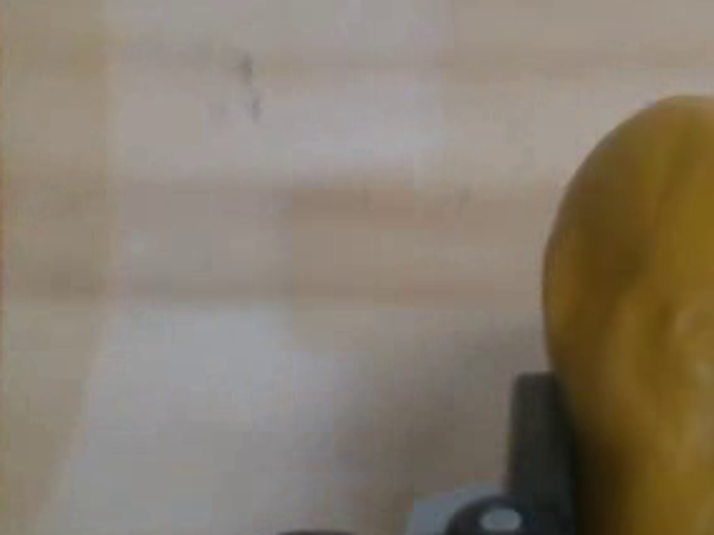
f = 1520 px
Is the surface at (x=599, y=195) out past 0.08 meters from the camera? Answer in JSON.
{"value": true}
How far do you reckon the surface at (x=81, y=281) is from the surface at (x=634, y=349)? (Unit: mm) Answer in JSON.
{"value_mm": 160}
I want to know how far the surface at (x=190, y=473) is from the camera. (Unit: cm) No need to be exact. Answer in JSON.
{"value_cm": 28}
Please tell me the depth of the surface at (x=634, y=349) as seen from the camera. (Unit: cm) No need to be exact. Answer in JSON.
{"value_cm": 16}
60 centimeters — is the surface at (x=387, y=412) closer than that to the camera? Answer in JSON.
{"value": true}
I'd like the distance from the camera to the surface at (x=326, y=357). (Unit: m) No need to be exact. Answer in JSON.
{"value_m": 0.29}
